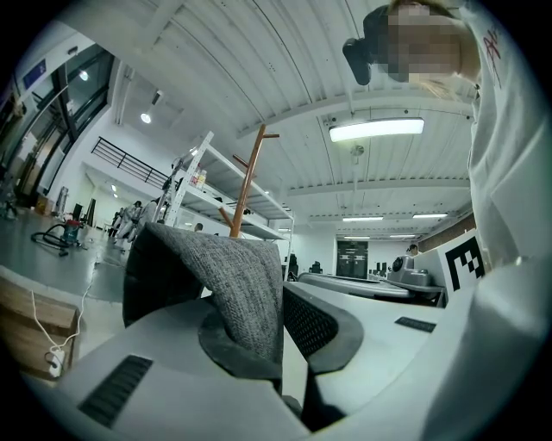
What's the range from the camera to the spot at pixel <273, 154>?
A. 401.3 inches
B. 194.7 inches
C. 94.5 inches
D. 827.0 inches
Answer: C
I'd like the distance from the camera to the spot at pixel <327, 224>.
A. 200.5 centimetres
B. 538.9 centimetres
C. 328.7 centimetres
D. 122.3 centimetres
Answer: B
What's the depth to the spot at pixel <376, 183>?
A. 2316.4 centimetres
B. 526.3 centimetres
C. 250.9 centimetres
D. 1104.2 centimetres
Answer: C
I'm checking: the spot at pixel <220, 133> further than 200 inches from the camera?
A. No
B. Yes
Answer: A
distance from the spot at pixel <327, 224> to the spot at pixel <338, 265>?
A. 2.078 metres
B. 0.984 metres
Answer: A
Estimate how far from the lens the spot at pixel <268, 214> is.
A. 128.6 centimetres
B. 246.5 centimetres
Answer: B
